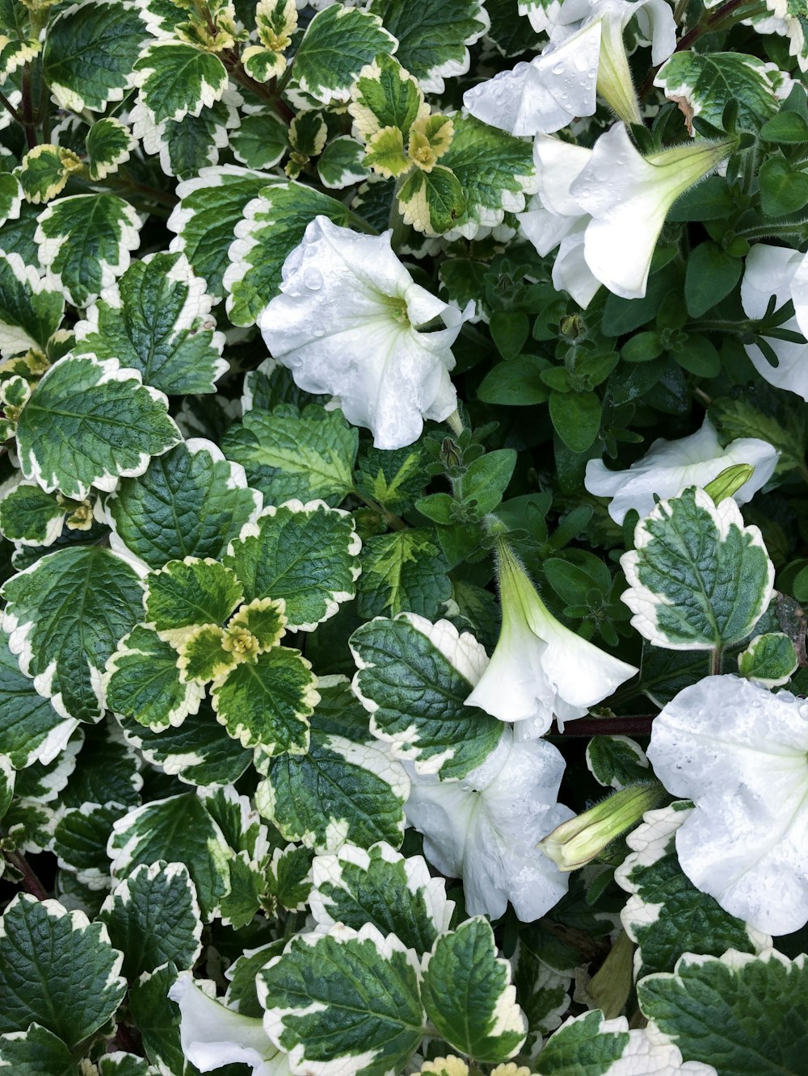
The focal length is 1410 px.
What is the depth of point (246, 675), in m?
0.40
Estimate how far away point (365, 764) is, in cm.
40.0
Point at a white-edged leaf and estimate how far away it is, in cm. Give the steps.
Location: (90, 426)
Edges: (18, 450), (166, 403)
Size in pixels = √((166 − 18)² + (450 − 403)²) = 155 px
Actual size ≈ 4.6 cm
Distance from the camera = focal length × actual size / size in pixels = 1410 × 4.6 / 155 = 41.8 cm
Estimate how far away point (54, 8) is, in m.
0.46
